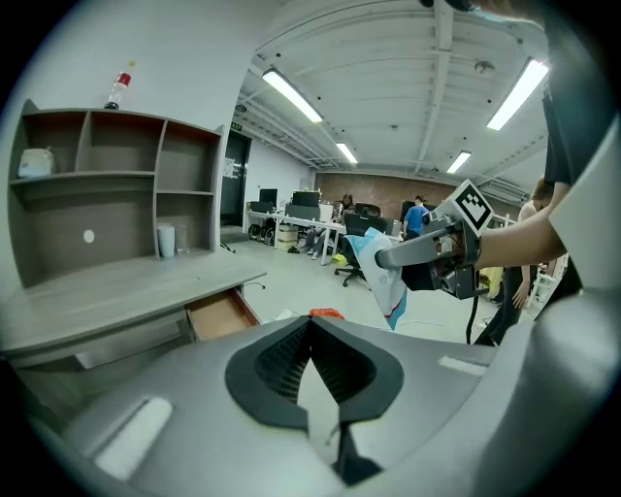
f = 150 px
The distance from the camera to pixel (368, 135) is 2.77 m.
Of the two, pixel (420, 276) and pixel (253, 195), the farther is pixel (253, 195).
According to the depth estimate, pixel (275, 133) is 3.28 m from the camera.
